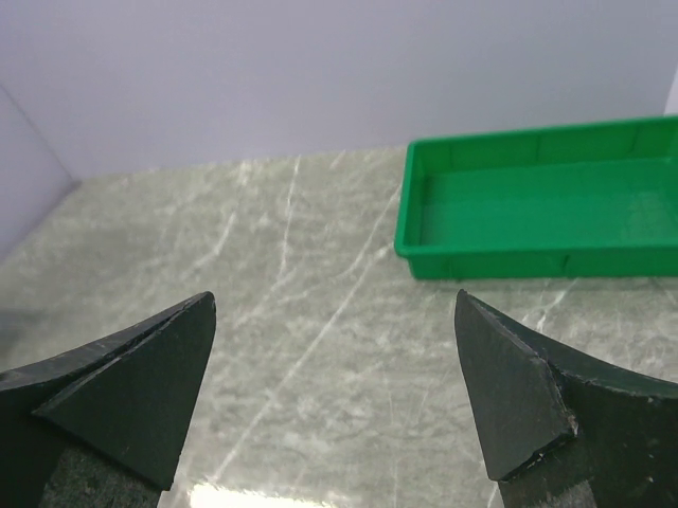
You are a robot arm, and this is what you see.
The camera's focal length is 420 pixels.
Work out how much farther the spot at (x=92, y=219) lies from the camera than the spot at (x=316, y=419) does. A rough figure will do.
39 centimetres.
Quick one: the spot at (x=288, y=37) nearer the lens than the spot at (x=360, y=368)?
Nope.
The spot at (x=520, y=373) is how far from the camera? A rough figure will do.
9 centimetres.
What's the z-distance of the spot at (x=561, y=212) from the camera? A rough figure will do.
55 centimetres.
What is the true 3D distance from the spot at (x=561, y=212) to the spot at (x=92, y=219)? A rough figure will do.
83 centimetres.
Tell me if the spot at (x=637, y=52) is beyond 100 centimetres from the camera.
Nope.
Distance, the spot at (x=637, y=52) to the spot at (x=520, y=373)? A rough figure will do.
69 centimetres.
